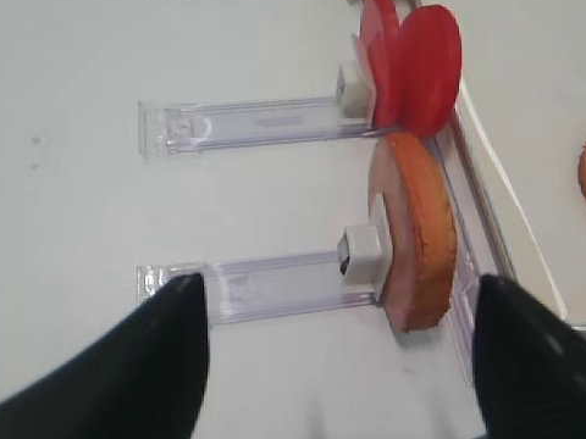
Question: how much distance between gripper fingers and the tomato slices at (410, 66)
(A) 25 cm (B) 49 cm (C) 192 cm (D) 97 cm
Answer: A

